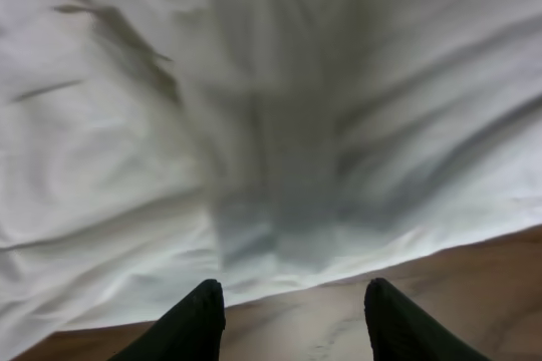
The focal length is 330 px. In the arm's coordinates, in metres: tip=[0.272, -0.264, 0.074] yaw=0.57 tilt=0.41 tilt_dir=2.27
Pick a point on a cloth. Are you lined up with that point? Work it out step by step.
Cloth: pixel (467, 105)
Where the gripper would land: (302, 236)
Error right in the picture ~ 0.084 m
Error up in the picture ~ 0.070 m
Picture right, in the arm's axes = (cos(yaw), sin(yaw)) = (cos(0.57), sin(0.57)) = (0.842, 0.540)
Picture up, in the arm's axes = (-sin(yaw), cos(yaw)) = (-0.540, 0.842)
Move = error right * picture right + error up * picture up = 0.084 * (0.842, 0.540) + 0.070 * (-0.540, 0.842) = (0.033, 0.104) m
Goal = tip + move = (0.272, -0.264) + (0.033, 0.104) = (0.305, -0.160) m
Distance to move = sqrt(0.033**2 + 0.104**2) = 0.109 m
Lined up (within 0.02 m)? 0.109 >= 0.02, so no
